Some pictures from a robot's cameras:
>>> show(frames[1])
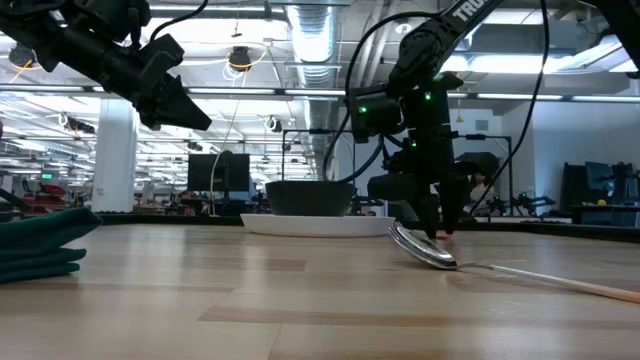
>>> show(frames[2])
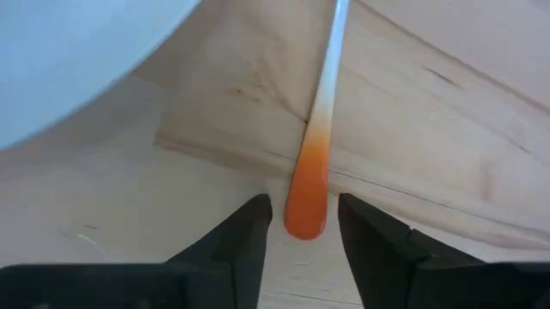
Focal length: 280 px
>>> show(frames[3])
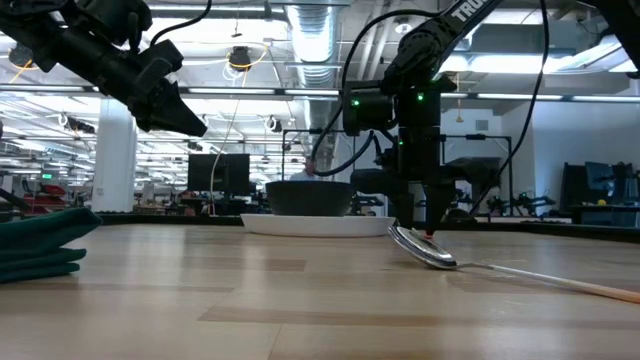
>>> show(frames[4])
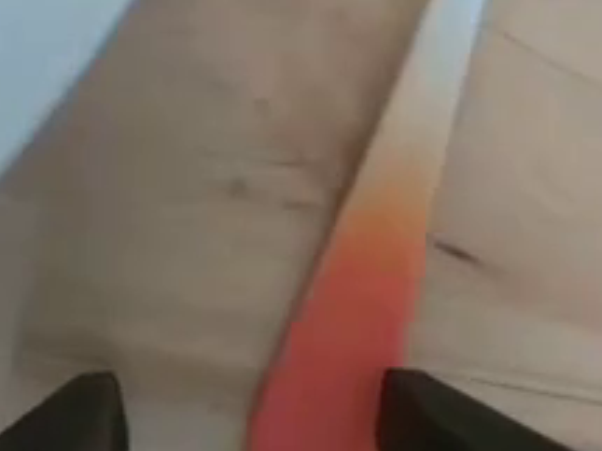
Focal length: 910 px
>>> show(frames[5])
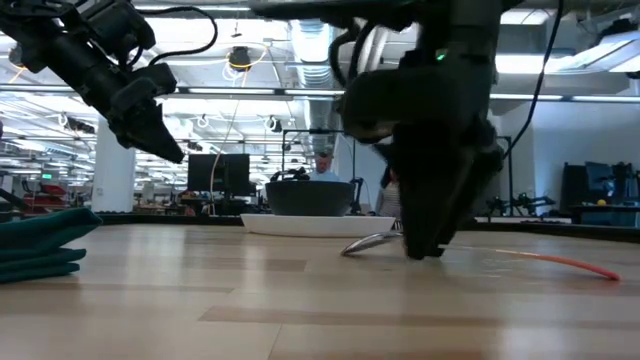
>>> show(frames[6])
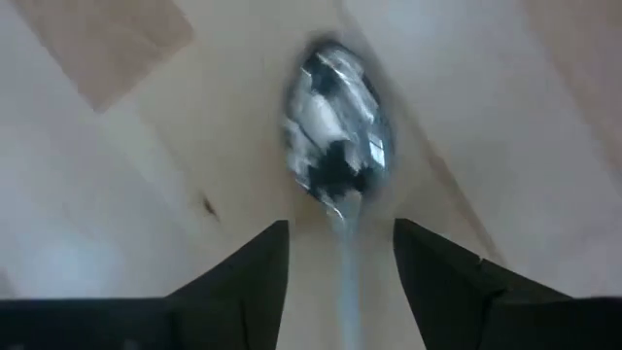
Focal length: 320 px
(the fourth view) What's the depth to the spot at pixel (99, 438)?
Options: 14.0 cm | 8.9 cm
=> 8.9 cm
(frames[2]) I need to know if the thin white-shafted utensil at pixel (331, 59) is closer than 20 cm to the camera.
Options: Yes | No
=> Yes
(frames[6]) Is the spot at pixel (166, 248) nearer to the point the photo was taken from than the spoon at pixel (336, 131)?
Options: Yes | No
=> No
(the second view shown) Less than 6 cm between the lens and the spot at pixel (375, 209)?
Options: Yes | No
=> No
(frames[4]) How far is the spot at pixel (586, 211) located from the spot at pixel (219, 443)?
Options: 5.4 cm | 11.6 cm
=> 5.4 cm
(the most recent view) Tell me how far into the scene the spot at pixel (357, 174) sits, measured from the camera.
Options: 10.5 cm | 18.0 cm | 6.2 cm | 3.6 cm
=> 10.5 cm
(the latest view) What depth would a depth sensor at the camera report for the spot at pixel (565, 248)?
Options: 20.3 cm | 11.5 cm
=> 11.5 cm
